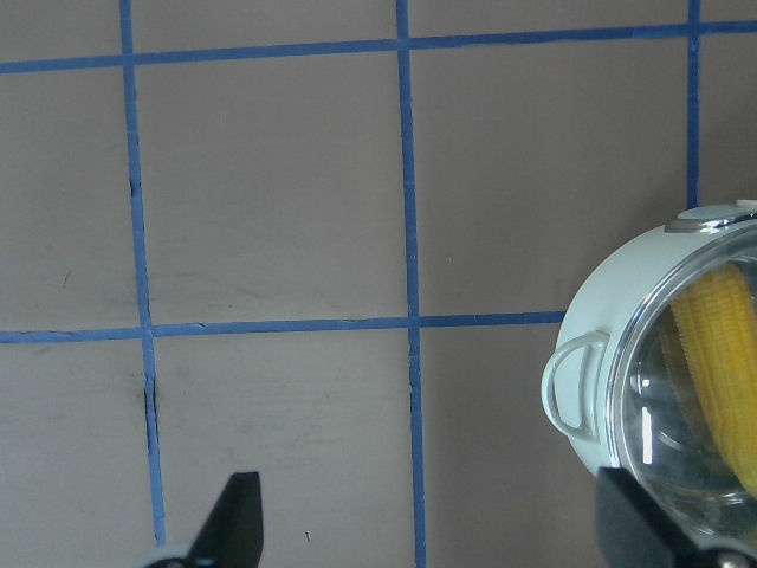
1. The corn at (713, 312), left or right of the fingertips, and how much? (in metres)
right: 0.22
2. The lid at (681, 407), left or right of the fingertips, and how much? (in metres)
right: 0.23
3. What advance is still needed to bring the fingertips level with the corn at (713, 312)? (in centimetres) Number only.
22
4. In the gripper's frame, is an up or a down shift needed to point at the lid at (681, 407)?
down
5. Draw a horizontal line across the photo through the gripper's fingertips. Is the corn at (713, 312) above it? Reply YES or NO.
YES
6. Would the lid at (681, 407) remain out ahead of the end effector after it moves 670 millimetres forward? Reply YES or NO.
NO
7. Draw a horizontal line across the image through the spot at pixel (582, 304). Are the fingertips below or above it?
below
